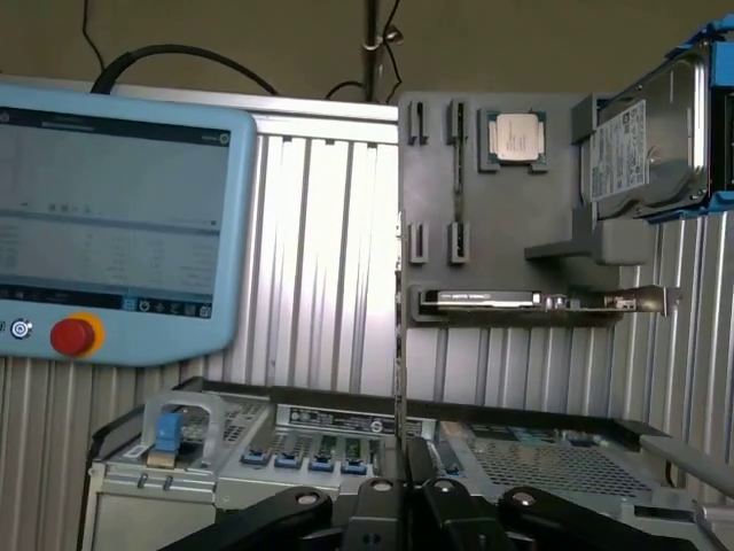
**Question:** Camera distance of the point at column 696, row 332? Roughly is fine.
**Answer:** 43 cm

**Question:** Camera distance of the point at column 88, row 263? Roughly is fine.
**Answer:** 38 cm

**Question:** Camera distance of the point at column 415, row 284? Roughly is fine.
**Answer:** 42 cm

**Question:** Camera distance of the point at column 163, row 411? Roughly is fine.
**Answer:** 28 cm

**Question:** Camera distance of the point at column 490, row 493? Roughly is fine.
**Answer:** 26 cm

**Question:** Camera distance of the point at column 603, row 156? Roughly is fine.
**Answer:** 37 cm

